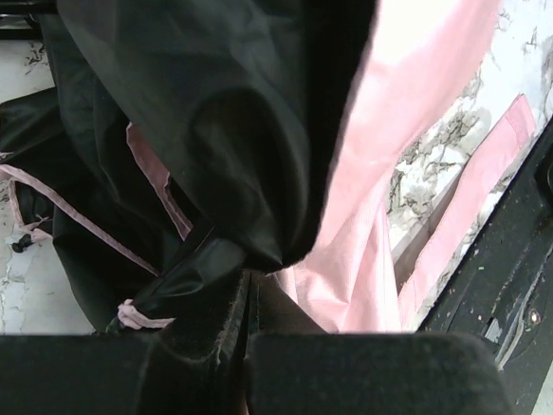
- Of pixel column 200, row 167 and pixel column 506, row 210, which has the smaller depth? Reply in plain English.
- Weighing pixel column 200, row 167 against pixel column 506, row 210 for camera distance, the nearer is pixel column 200, row 167.
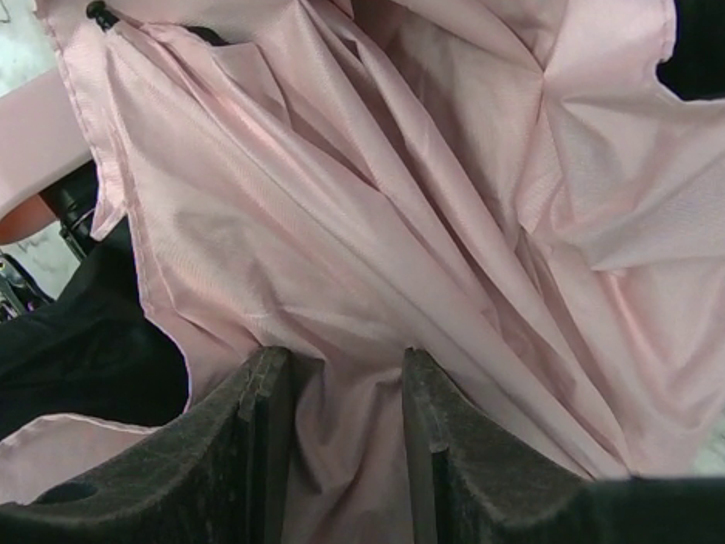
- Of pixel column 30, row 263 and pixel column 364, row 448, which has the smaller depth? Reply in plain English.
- Weighing pixel column 30, row 263 against pixel column 364, row 448 for camera distance, the nearer is pixel column 364, row 448.
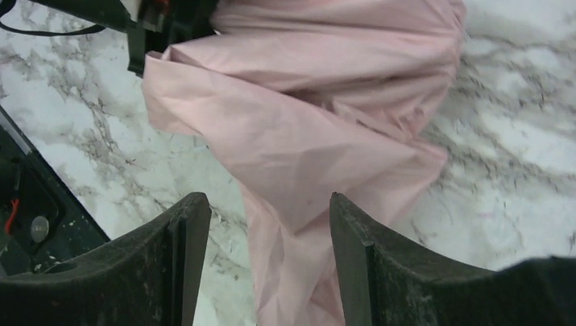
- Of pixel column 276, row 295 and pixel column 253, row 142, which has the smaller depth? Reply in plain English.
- Weighing pixel column 276, row 295 against pixel column 253, row 142 for camera distance, the nearer is pixel column 253, row 142.
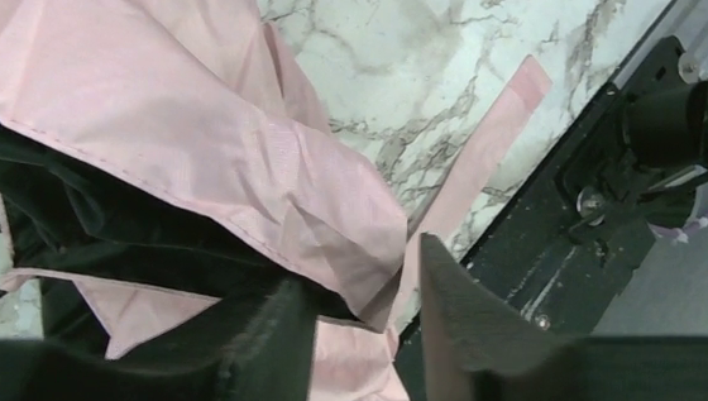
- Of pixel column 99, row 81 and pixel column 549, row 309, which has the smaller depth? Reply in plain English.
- Weighing pixel column 99, row 81 against pixel column 549, row 309 for camera distance, the nearer is pixel column 99, row 81.
